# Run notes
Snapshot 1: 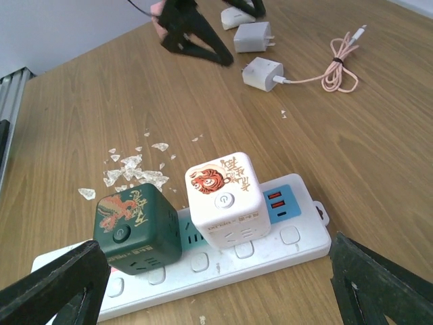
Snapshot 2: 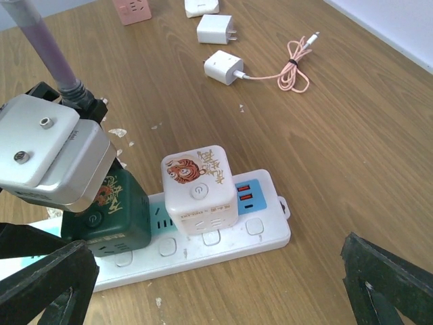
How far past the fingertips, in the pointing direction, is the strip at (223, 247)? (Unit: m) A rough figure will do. roughly 0.11 metres
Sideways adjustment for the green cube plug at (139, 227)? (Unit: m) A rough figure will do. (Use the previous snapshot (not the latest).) 0.06 metres to the left
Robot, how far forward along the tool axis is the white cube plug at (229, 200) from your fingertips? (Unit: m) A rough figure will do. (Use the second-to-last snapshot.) roughly 0.09 metres
